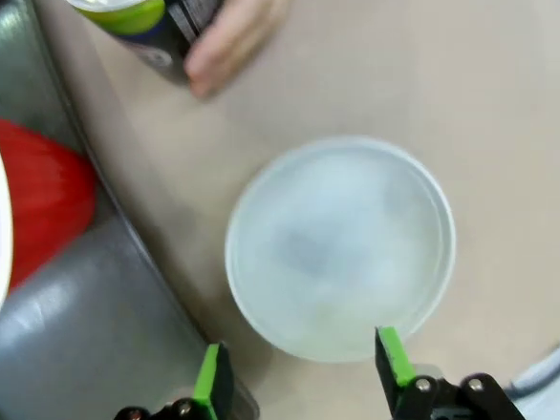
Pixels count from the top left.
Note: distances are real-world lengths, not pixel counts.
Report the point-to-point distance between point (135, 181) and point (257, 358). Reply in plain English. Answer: Approximately 5.3 inches.
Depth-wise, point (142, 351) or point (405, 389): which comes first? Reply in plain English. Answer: Point (405, 389) is closest.
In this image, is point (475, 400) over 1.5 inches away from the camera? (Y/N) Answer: Y.
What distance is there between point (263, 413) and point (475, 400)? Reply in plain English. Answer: Roughly 7.0 inches.
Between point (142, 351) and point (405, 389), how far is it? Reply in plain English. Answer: Straight line: 6.4 inches.
